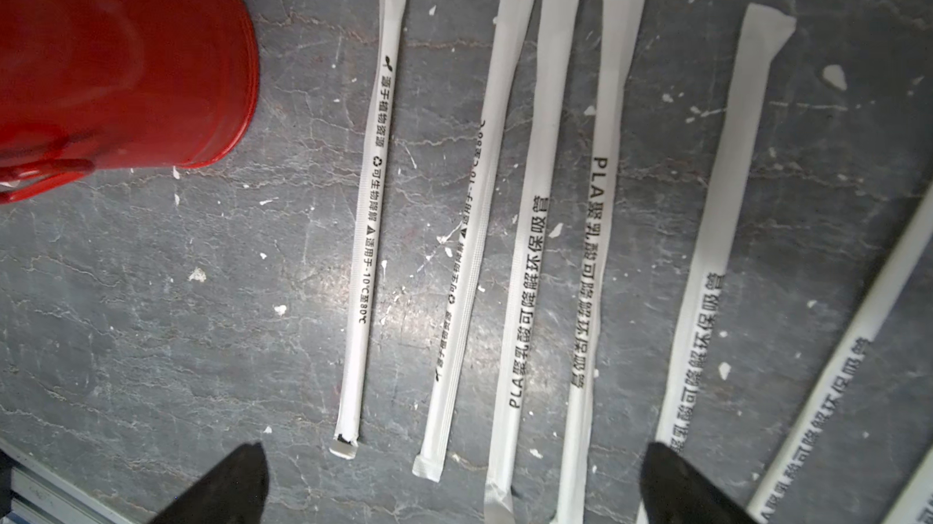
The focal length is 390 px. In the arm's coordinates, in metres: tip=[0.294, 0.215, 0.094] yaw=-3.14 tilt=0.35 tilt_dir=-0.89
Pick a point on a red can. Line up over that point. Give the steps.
Red can: pixel (91, 57)
Going straight down, the gripper lands at: (503, 327)
Error right in the image ≈ -0.117 m
Error up in the image ≈ 0.095 m
Image right, in the arm's axes = (cos(yaw), sin(yaw)) = (cos(-3.14), sin(-3.14)) = (-1.000, -0.002)
Image up, in the arm's axes = (-sin(yaw), cos(yaw)) = (0.002, -1.000)
Move = error right × image right + error up × image up = -0.117 × (-1.000, -0.002) + 0.095 × (0.002, -1.000) = (0.117, -0.095) m
Target = tip + move = (0.294, 0.215) + (0.117, -0.095) = (0.411, 0.120) m
Distance to move = √(0.117² + (-0.095)²) = 0.151 m
Lined up before moving (within 0.02 m)? 0.151 ≥ 0.02, so no
